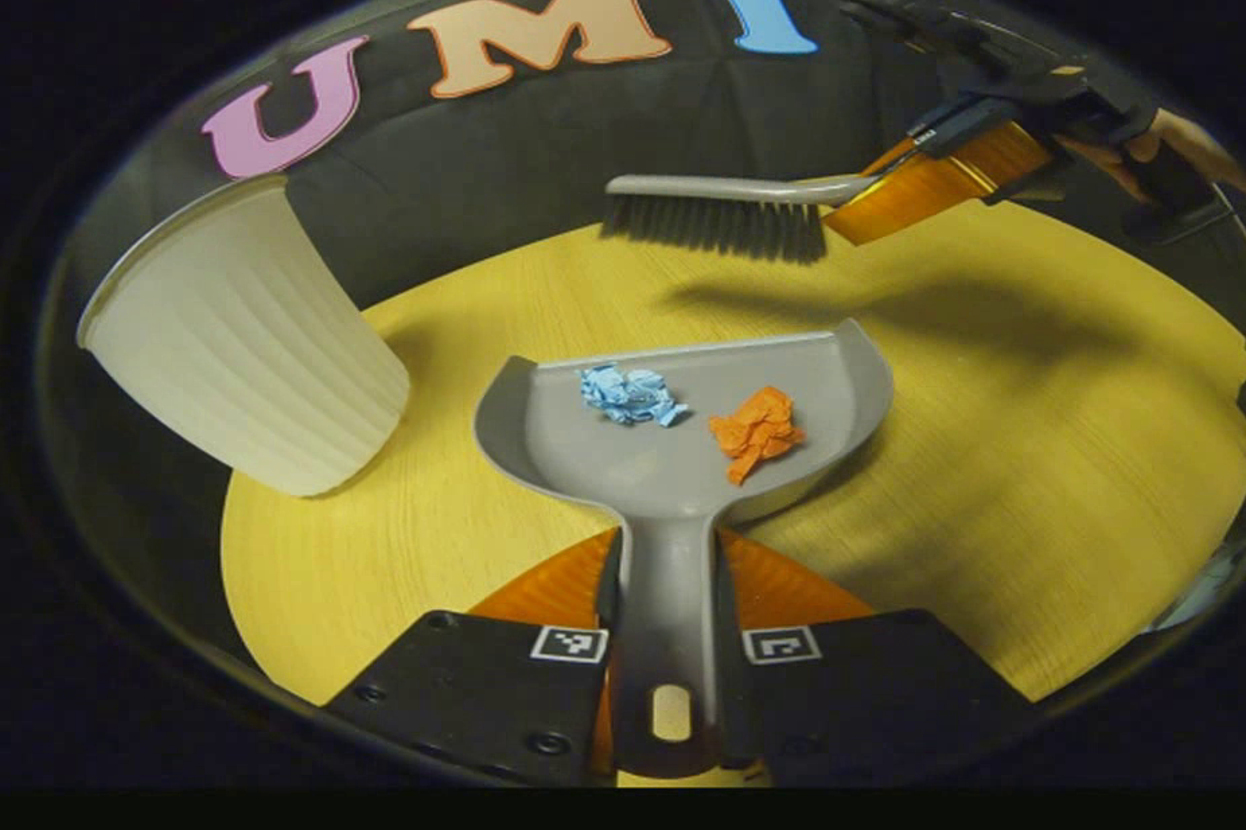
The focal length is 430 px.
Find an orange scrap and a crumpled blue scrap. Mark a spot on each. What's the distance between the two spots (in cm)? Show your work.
Orange scrap: at (756, 427), depth ~ 17.8 cm
Crumpled blue scrap: at (629, 393), depth ~ 20.5 cm
Gap in the image plane ~ 5.9 cm
Depth gap = 20.5 - 17.8 = 2.7 cm
Total distance = sqrt(gap in the image plane**2 + depth gap**2) = sqrt(5.9**2 + 2.7**2) = 6.5 cm
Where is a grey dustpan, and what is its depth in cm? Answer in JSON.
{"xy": [678, 444], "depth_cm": 19.0}
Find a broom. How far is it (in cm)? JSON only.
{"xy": [719, 207], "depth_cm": 20.6}
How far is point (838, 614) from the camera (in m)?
0.08
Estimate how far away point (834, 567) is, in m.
0.14
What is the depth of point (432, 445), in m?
0.23
